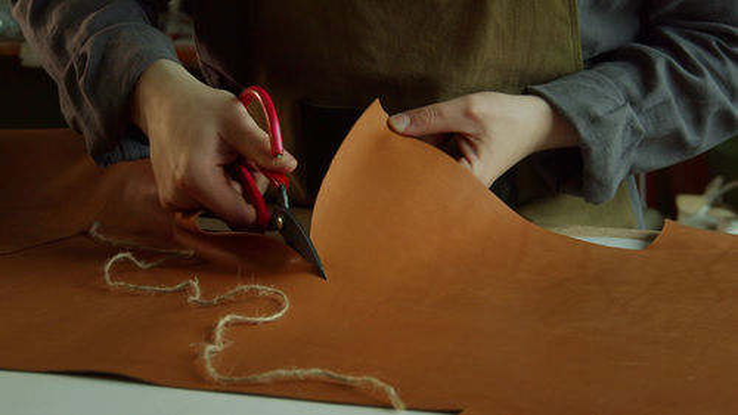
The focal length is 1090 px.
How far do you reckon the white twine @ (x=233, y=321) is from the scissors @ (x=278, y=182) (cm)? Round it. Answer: About 17 cm
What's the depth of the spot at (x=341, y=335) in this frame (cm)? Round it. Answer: About 82 cm
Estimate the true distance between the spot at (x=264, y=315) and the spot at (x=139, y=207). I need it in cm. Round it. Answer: About 31 cm
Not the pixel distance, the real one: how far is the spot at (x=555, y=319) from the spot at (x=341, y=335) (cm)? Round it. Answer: About 16 cm
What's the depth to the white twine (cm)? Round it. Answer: About 84 cm
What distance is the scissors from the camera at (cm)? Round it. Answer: About 98 cm
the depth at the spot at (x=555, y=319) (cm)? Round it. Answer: About 83 cm
